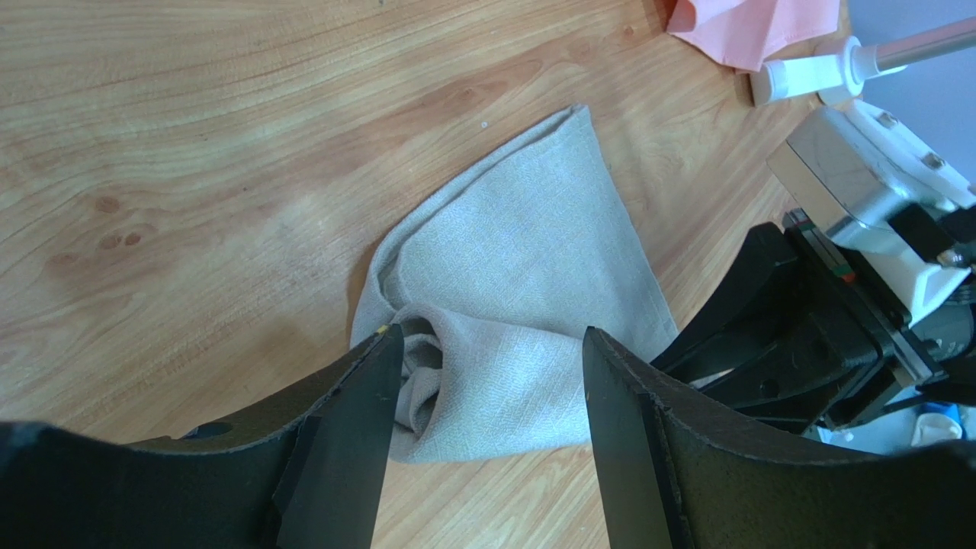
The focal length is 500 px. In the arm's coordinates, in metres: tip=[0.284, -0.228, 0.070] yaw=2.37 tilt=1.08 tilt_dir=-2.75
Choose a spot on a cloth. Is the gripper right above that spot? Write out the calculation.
Cloth: at (509, 264)
Where the gripper would land: (414, 335)
Gap right in the image ≈ 0.058 m
Gap up in the image ≈ 0.032 m
Image right, in the arm's axes = (cos(yaw), sin(yaw)) = (cos(2.37), sin(2.37)) = (-0.717, 0.697)
Image up, in the arm's axes = (-sin(yaw), cos(yaw)) = (-0.697, -0.717)
Move = gap right × image right + gap up × image up = 0.058 × (-0.717, 0.697) + 0.032 × (-0.697, -0.717) = (-0.064, 0.017) m
Target = tip + move = (0.284, -0.228) + (-0.064, 0.017) = (0.220, -0.211) m
Length of the move = √((-0.064)² + 0.017²) = 0.066 m
Lined up (within 0.02 m)? 0.066 ≥ 0.02, so no
